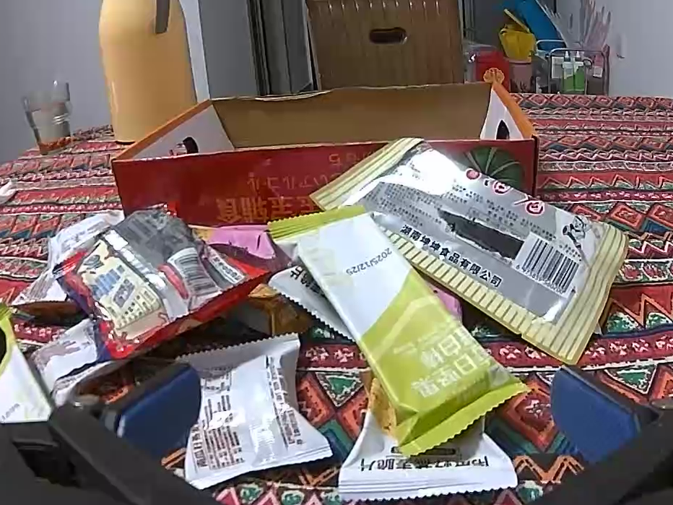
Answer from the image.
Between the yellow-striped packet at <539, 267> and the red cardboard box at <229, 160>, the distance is 229 mm.
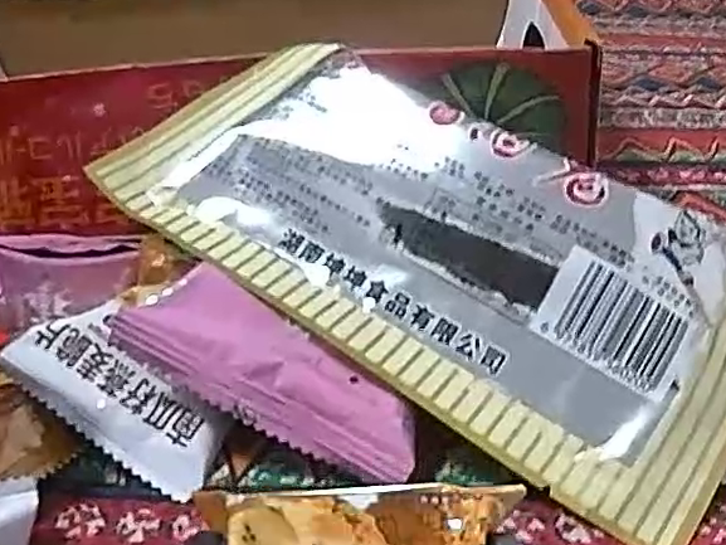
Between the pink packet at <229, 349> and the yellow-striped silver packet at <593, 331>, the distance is 83 mm.
